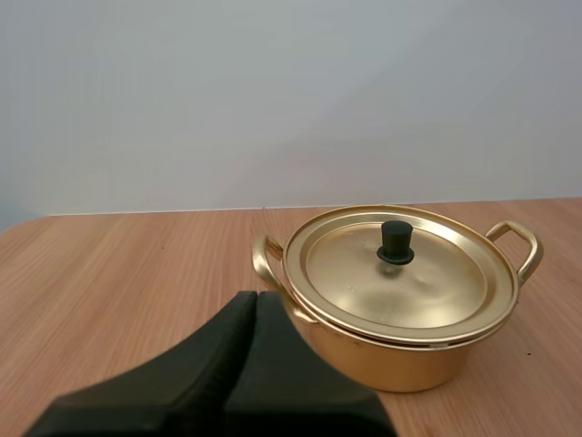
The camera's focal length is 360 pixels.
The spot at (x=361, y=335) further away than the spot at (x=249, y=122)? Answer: No
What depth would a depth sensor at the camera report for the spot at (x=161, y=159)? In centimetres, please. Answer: 46.7cm
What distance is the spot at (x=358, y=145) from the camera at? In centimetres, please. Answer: 47.0cm
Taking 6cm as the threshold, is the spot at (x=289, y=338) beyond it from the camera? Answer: Yes
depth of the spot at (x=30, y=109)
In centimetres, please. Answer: 42.6cm
